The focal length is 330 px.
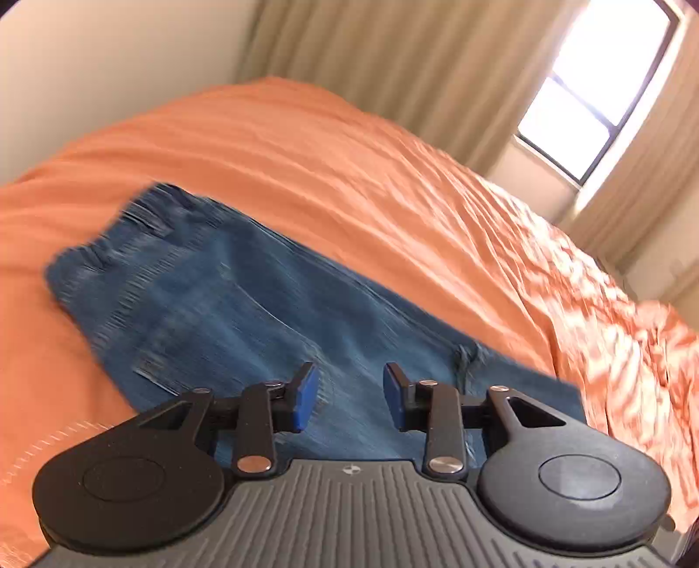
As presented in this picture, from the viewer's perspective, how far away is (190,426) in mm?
68

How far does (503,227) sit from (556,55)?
114.6 cm

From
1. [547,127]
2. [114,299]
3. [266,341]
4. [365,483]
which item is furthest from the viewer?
[547,127]

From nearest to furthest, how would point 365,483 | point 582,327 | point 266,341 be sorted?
point 365,483, point 266,341, point 582,327

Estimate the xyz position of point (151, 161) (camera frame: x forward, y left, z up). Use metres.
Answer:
(0.344, 0.273, 0.173)

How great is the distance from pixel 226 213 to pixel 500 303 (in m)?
0.408

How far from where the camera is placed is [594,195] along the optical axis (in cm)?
135.6

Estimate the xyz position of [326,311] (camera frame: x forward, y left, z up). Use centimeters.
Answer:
(29.9, 2.7, -2.0)

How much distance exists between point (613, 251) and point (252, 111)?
2.054 meters

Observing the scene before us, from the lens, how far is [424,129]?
1400 millimetres

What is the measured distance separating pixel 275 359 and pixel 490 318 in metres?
0.321

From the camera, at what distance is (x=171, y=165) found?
1.155ft

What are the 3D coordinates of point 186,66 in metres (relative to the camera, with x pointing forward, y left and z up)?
(0.927, 0.681, 0.904)

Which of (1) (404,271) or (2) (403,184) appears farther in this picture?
(2) (403,184)

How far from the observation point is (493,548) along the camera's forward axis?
0.036 m

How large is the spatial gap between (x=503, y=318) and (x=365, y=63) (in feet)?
4.528

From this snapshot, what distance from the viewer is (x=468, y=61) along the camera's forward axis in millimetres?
1139

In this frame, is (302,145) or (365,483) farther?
(302,145)

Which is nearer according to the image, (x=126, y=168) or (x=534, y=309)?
(x=126, y=168)

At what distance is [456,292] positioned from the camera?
1.410 ft

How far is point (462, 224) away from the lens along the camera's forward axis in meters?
0.606

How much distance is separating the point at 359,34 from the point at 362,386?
1.561 m

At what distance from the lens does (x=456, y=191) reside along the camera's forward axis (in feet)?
2.264
